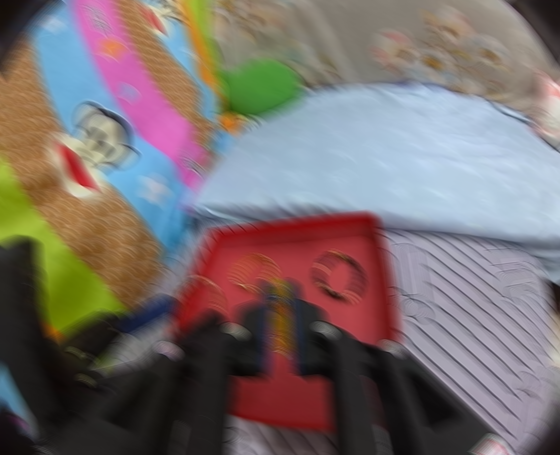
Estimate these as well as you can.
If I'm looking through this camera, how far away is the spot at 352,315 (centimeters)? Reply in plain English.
The spot at 352,315 has a depth from the camera of 22.2 cm.
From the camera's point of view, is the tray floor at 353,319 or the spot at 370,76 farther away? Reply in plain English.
In terms of distance to the camera, between the spot at 370,76 and the tray floor at 353,319 the larger belongs to the spot at 370,76.
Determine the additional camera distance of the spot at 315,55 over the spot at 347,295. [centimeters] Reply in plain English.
Compared with the spot at 347,295, the spot at 315,55 is farther from the lens by 44.5 cm.
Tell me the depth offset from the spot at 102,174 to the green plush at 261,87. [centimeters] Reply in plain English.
The green plush at 261,87 is farther from the camera than the spot at 102,174 by 42.8 cm.
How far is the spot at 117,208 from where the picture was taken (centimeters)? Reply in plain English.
From the viewpoint of this photo, the spot at 117,208 is 30.7 cm away.
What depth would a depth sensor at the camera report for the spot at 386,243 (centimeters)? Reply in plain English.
The spot at 386,243 sits 27.2 cm from the camera.
